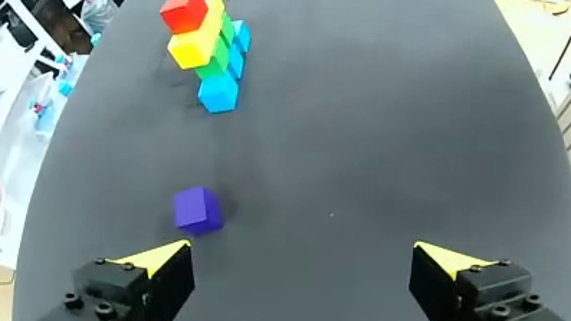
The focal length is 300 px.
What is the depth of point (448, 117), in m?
0.257
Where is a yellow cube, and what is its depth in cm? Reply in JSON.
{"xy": [192, 49], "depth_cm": 25.2}
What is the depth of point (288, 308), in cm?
20.4
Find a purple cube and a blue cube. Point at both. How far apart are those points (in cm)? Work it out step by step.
Purple cube: at (197, 215), depth ≈ 22.7 cm
Blue cube: at (217, 94), depth ≈ 29.4 cm
Difference in the image plane ≈ 10.5 cm
Depth difference = 29.4 - 22.7 = 6.7 cm
Straight-line distance = √(difference in the image plane² + depth difference²) = √(10.5² + 6.7²) = 12.5 cm
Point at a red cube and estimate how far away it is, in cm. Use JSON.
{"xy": [186, 7], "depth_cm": 22.9}
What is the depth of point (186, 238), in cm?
25.0
